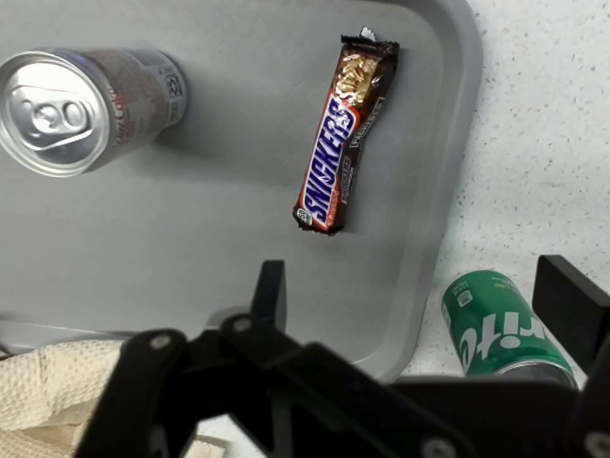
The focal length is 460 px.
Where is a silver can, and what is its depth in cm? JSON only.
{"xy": [80, 102], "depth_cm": 20.1}
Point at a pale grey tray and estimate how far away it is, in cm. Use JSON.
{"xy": [122, 249], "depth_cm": 34.5}
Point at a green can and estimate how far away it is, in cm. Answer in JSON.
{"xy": [501, 336], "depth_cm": 26.6}
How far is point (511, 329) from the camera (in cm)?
26.7
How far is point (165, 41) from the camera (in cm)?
28.9
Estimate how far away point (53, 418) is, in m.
0.337
